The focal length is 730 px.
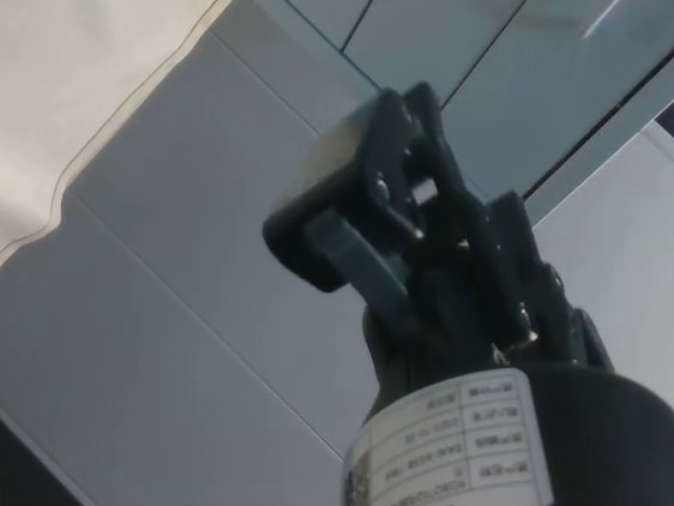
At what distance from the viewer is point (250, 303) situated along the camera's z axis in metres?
1.346

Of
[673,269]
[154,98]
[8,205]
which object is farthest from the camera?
[154,98]

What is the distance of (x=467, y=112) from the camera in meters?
0.448

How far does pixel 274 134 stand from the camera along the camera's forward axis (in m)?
1.325

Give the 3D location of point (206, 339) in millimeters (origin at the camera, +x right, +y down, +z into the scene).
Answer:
(-242, 162, 1361)

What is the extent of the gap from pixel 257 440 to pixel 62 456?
15.27 inches

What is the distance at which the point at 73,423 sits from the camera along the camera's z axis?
1.413 metres

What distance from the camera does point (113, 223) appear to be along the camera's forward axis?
1388 millimetres

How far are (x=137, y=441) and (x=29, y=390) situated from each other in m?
0.237

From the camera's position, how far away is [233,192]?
1344 millimetres

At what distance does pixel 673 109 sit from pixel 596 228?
572mm

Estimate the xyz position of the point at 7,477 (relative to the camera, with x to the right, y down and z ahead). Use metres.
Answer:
(-0.638, 0.437, 1.439)

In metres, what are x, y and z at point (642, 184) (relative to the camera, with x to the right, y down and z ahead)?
(0.523, -0.118, 1.245)

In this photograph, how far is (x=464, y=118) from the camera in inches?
17.74

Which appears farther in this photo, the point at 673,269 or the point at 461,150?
the point at 673,269

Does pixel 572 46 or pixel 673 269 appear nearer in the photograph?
pixel 572 46

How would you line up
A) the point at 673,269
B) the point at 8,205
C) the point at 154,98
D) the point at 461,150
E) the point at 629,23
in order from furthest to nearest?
the point at 154,98 > the point at 673,269 > the point at 8,205 > the point at 461,150 > the point at 629,23

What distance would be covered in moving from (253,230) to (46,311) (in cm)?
43.6

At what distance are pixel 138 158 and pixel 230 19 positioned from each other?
305 mm

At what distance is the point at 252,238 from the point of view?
134.2 cm

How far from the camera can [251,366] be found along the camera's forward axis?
1347 mm

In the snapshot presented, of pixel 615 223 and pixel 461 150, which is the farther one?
pixel 615 223

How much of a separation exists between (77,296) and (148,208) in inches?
8.66
